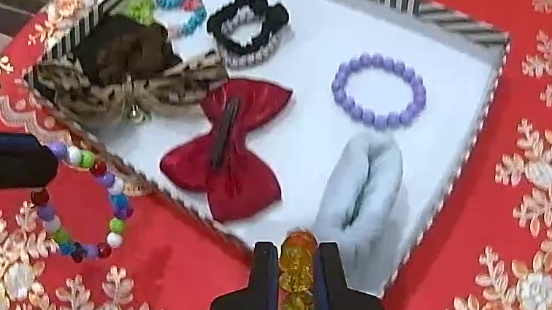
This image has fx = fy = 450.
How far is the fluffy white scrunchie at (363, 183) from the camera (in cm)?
23.1
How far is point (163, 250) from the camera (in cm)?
27.7
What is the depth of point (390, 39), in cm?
35.2
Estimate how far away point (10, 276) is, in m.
0.275
